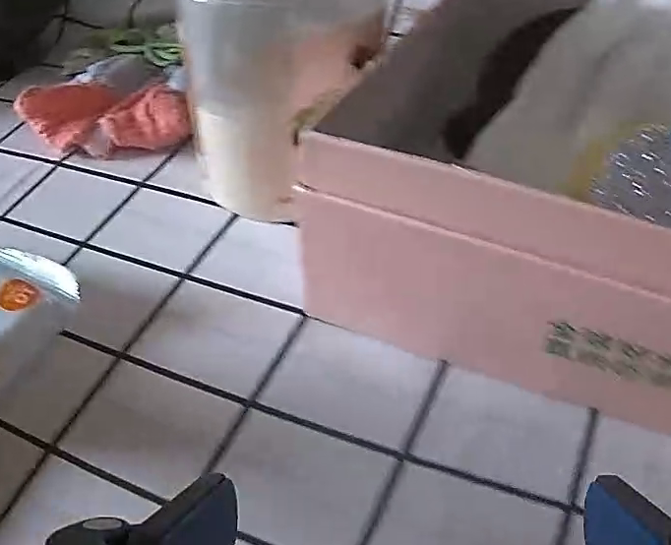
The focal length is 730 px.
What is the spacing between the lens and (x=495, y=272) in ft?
0.628

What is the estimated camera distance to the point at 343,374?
0.220 m

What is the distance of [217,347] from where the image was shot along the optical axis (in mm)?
230

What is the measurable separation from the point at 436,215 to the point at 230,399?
82 mm

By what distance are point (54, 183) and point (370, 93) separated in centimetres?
15.3

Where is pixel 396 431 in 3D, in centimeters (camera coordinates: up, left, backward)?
(-4.5, -1.7, -20.6)

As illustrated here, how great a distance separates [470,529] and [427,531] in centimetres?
1.2

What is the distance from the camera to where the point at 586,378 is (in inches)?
7.85

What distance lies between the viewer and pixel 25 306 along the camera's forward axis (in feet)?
0.752

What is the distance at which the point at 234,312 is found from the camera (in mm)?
240

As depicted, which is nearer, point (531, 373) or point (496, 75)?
point (531, 373)

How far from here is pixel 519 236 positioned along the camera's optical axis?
0.595 ft

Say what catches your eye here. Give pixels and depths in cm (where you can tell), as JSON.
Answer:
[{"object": "clear jar", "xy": [279, 42]}, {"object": "white cloth", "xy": [605, 72], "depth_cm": 25.1}, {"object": "pink box", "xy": [634, 328], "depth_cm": 18.1}, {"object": "black plush", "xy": [0, 0], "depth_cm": 32.9}, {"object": "orange rag", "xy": [101, 117], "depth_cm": 30.0}]

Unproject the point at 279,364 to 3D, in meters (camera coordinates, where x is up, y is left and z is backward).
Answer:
(-0.028, 0.017, -0.224)

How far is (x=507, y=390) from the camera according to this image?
21.4cm

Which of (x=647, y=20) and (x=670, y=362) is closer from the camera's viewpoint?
(x=670, y=362)

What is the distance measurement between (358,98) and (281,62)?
0.105ft

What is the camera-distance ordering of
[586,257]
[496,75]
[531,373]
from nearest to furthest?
[586,257], [531,373], [496,75]
